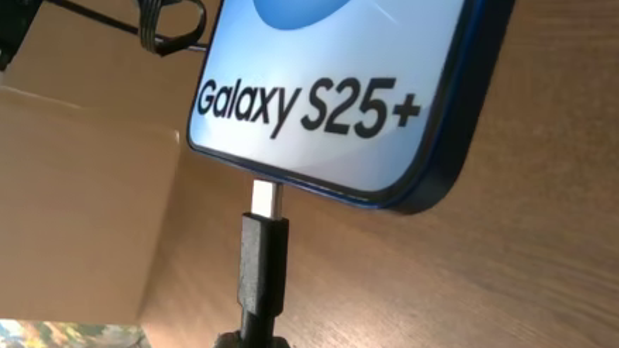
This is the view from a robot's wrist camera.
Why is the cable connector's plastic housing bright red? The connector's plastic housing is black, not red.
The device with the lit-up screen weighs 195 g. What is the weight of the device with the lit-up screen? 195 g
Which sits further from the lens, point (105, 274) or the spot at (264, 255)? Point (105, 274), it's more distant.
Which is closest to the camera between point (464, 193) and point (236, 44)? Point (236, 44) is closer.
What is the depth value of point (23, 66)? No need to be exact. About 673 millimetres.
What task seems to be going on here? Plugging a cable into a device, or unplugging it
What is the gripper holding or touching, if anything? It seems to be holding a black cable connector at the bottom of the view.
